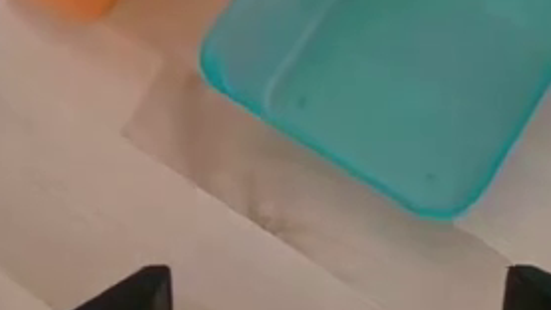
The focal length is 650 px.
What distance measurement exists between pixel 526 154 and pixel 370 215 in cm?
7.7

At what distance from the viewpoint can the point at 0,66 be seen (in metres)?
0.382

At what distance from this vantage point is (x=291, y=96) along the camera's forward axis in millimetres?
327

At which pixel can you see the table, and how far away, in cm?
(331, 291), 30.0 cm

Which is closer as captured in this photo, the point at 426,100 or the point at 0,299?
the point at 426,100

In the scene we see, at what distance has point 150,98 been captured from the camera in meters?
0.351

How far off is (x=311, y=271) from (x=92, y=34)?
185 mm

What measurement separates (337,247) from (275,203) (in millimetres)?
38

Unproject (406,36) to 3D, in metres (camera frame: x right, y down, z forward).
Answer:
(0.065, -0.058, 0.321)

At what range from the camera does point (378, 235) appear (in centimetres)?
30.2

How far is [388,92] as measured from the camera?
316 millimetres

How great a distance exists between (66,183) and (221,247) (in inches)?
3.78

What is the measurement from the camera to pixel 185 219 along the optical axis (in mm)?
328

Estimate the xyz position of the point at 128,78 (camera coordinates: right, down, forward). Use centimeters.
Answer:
(-8.0, -4.2, 35.8)

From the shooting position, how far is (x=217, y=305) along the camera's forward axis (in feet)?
1.023

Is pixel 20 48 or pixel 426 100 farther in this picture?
pixel 20 48

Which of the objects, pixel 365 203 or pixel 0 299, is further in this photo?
pixel 0 299

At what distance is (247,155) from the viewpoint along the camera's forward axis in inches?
12.93
